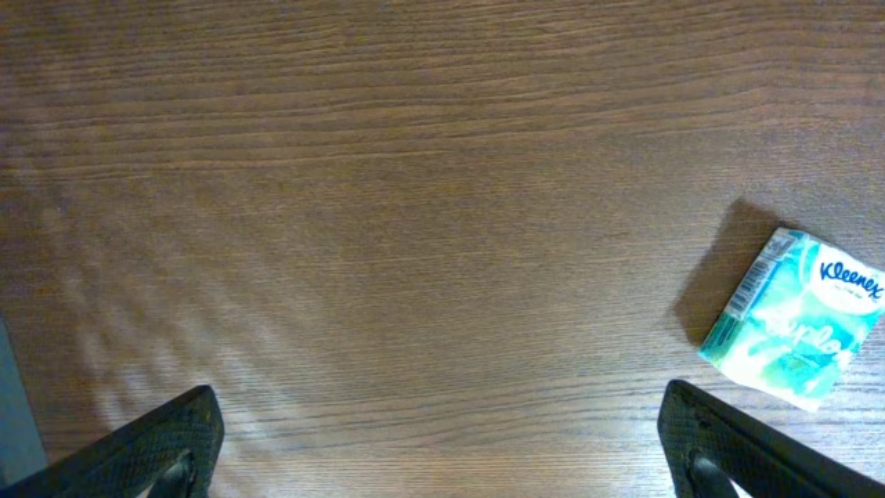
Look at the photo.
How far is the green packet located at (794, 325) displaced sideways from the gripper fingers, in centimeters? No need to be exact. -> Close to 16 centimeters to the right.
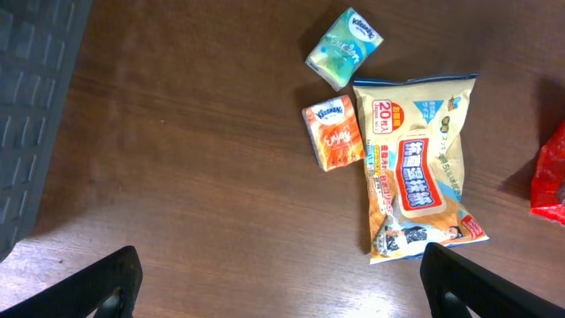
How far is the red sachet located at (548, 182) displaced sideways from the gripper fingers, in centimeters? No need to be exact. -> Close to 33 centimeters to the right.
